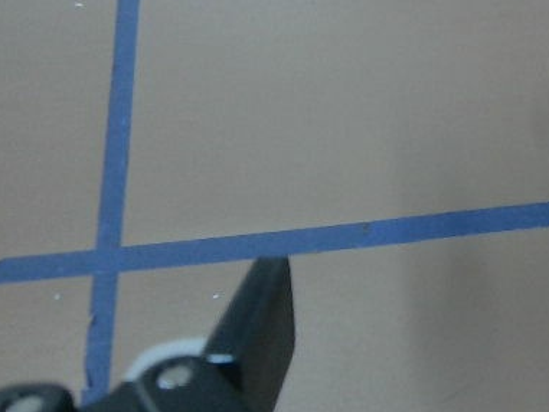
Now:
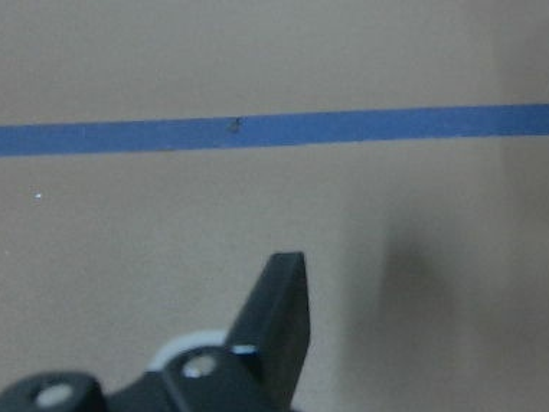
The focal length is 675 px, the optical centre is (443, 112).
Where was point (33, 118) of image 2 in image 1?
[204, 234]
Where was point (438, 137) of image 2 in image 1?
[524, 229]
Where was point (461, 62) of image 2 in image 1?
[534, 169]
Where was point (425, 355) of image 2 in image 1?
[533, 399]
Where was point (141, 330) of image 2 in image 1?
[313, 397]
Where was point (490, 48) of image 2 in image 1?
out of view
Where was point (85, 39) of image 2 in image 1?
[237, 167]
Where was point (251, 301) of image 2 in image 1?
on the gripper
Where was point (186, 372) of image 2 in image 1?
on the gripper
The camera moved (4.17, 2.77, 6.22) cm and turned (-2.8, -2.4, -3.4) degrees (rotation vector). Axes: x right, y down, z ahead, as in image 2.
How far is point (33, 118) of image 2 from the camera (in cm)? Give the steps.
In image 1: (204, 234)
Lens distortion: small
Without the rotation = (204, 234) rotated by (2.8, 2.4, 3.4) degrees = (231, 186)
Parallax in x = 231 - 33 = 198 px
Pixels from centre = 231 - 443 = -212 px
Depth = (focal length * move right - pixels from centre * move ahead) / parallax = (675 * 4.17 - (-212) * 6.22) / 198 = (2814.75 - (-1318.64)) / 198 = 4133.39 / 198 = 20.9 cm
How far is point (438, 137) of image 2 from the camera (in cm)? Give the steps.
In image 1: (524, 229)
Lens distortion: small
Without the rotation = (524, 229) rotated by (2.8, 2.4, 3.4) degrees = (546, 201)
Parallax in x = 546 - 438 = 108 px
Pixels from centre = 546 - 443 = 103 px
Depth = (focal length * move right - pixels from centre * move ahead) / parallax = (675 * 4.17 - 103 * 6.22) / 108 = (2814.75 - 640.66) / 108 = 2174.09 / 108 = 20.1 cm
